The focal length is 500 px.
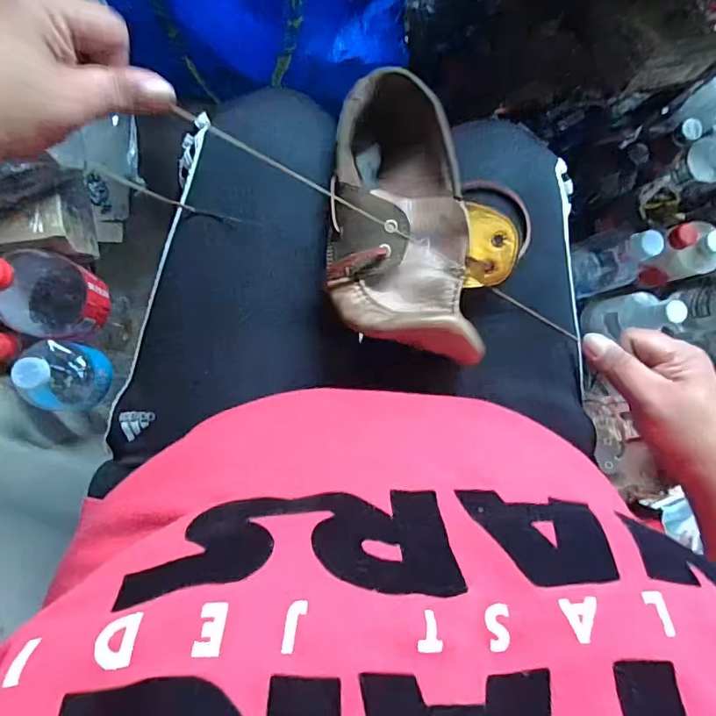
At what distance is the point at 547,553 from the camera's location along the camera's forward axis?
0.175 m

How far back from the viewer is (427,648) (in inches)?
5.78

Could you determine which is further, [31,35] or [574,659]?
[31,35]

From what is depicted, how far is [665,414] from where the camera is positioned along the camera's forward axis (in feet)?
1.077

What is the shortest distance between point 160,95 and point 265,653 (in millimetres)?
276

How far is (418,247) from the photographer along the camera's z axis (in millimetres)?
341

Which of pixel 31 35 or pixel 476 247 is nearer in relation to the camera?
pixel 31 35

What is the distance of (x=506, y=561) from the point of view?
172 mm

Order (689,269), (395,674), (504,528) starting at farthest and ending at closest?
1. (689,269)
2. (504,528)
3. (395,674)

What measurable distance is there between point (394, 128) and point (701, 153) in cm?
60.6

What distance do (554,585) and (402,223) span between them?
0.760 ft

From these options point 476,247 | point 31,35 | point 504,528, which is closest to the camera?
point 504,528

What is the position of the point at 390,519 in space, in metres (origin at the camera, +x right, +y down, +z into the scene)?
(0.012, 0.061, 0.189)

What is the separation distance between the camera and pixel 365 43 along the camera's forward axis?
2.067ft

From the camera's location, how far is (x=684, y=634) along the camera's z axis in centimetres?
15.2

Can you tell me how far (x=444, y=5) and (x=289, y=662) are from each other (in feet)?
3.051

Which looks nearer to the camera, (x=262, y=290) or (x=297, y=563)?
(x=297, y=563)

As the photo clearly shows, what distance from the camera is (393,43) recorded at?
2.278ft

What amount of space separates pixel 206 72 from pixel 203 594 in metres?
0.651

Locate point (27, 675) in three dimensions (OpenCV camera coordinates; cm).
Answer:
(-8.4, 8.1, 12.8)

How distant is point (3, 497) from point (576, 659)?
1.901 feet

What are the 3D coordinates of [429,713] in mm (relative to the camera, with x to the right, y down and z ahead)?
(20, 99, 139)

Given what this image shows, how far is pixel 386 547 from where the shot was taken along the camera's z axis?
17.5cm
